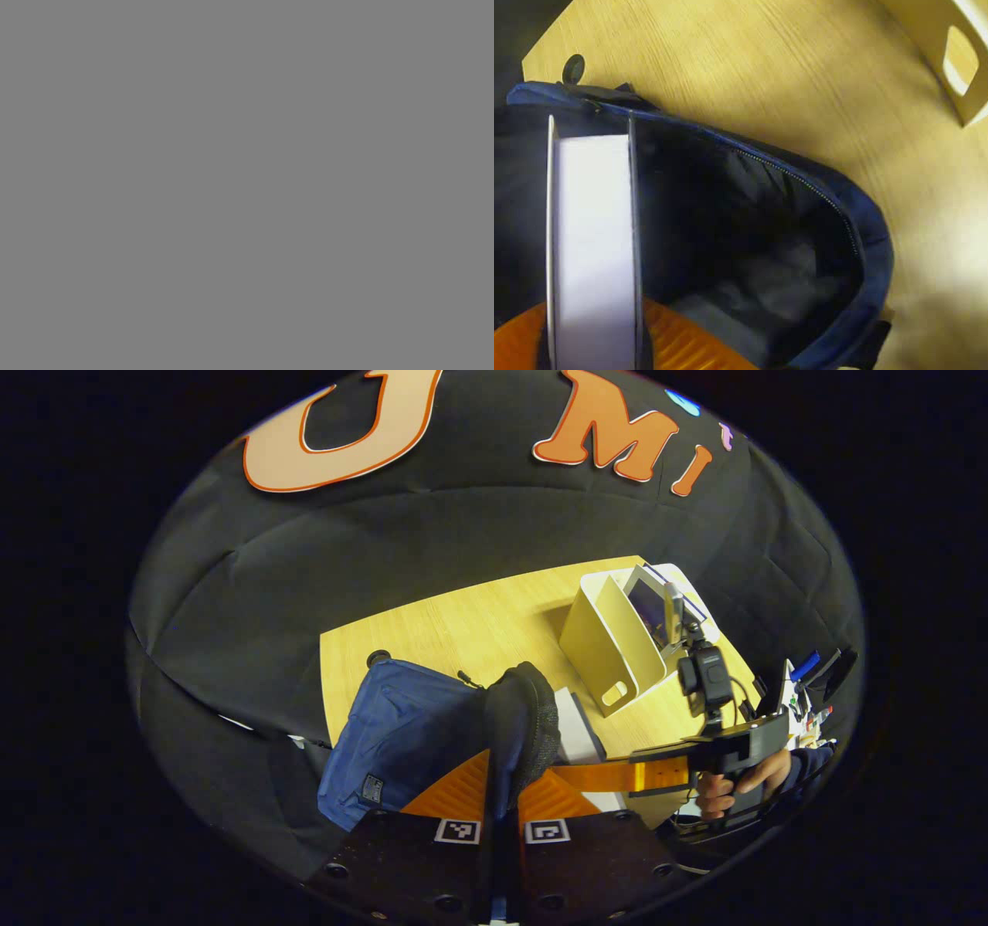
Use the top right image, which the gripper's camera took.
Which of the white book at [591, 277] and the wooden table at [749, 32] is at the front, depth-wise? When the white book at [591, 277] and the wooden table at [749, 32] are compared by distance to the camera, the closer is the white book.
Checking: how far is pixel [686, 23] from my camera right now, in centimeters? The camera sees pixel [686, 23] at a depth of 35.6 cm.
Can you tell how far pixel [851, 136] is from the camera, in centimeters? In this image, the depth of pixel [851, 136] is roughly 28.7 cm.
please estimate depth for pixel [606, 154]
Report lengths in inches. The distance from the camera to pixel [606, 154] is 5.0 in.
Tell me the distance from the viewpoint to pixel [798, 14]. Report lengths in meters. Pixel [798, 14] appears at a camera distance of 0.296 m.
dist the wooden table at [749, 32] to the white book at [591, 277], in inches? Measured in 3D, the distance from the wooden table at [749, 32] to the white book at [591, 277] is 12.1 in.
